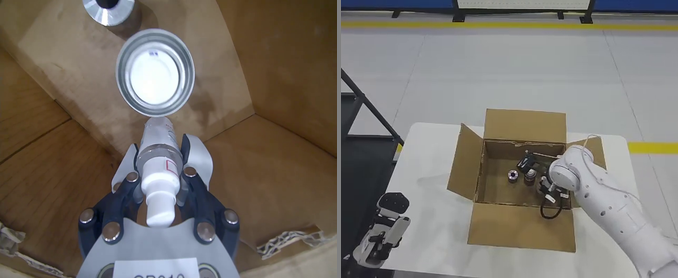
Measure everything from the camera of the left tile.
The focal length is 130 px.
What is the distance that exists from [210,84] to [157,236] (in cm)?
17.2

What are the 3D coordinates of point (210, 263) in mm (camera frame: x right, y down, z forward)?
(22, 53, 53)

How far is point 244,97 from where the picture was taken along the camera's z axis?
0.560 ft

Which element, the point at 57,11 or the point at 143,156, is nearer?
the point at 143,156

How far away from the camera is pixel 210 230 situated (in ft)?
0.198

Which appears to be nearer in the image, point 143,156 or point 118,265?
point 118,265

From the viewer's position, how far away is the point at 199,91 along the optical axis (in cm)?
17.0

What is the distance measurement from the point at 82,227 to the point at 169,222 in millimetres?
47

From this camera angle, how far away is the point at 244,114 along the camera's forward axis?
184 millimetres

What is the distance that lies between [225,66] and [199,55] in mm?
37

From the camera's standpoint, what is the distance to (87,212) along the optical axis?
0.070 metres

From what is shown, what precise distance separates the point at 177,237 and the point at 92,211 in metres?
0.048

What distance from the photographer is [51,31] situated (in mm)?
133

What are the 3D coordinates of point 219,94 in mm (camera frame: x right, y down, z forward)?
(81, -64, 170)

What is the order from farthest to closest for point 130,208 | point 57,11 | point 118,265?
point 57,11
point 130,208
point 118,265

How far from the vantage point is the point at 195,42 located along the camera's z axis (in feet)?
0.460

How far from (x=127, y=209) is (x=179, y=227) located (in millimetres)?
33

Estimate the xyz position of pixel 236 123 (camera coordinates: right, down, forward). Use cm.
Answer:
(11.8, -2.7, 19.3)

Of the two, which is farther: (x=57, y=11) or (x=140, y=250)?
(x=57, y=11)

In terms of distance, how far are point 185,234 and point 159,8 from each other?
0.652 feet

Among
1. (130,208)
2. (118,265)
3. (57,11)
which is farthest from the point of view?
(57,11)

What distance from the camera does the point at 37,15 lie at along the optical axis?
123mm

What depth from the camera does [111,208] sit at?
2.77 inches
